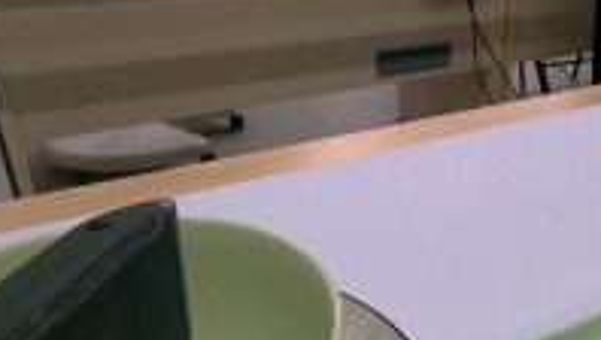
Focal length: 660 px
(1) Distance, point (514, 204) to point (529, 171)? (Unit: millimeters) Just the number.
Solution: 41
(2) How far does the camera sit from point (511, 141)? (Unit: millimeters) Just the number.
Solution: 464
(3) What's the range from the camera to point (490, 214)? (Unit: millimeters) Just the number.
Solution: 379
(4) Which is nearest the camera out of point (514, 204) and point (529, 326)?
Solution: point (529, 326)
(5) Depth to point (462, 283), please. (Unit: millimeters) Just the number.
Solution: 328
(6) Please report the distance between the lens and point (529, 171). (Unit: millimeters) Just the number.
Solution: 407
